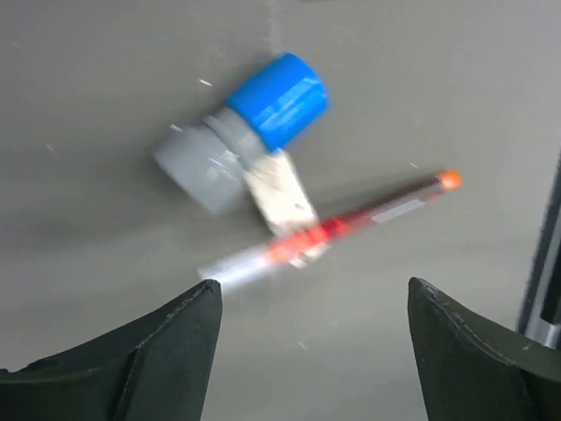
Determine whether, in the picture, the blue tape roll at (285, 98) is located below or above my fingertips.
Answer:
above
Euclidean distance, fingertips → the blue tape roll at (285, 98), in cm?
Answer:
7 cm
